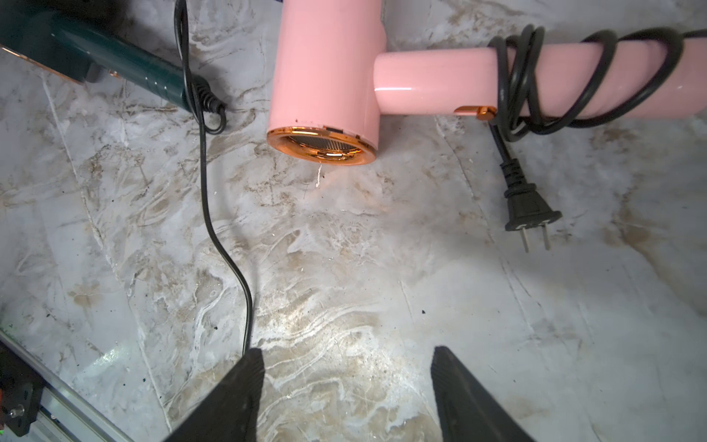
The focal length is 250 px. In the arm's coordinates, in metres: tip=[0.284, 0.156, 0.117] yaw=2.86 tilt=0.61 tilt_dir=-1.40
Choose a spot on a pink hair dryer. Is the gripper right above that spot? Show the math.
Pink hair dryer: pixel (325, 76)
Spot straight below the gripper: (388, 300)
Offset right in the picture ≈ -0.024 m
Offset up in the picture ≈ 0.127 m
Picture right, in the arm's axes = (cos(yaw), sin(yaw)) = (cos(2.86), sin(2.86)) = (-0.961, 0.278)
Picture up, in the arm's axes = (-sin(yaw), cos(yaw)) = (-0.278, -0.961)
Move = offset right × picture right + offset up × picture up = -0.024 × (-0.961, 0.278) + 0.127 × (-0.278, -0.961) = (-0.012, -0.129) m
New position = tip + move = (0.284, 0.156) + (-0.012, -0.129) = (0.272, 0.027) m
Length of the move = √((-0.012)² + (-0.129)²) = 0.130 m
Lined up (within 0.02 m)? 0.130 ≥ 0.02, so no
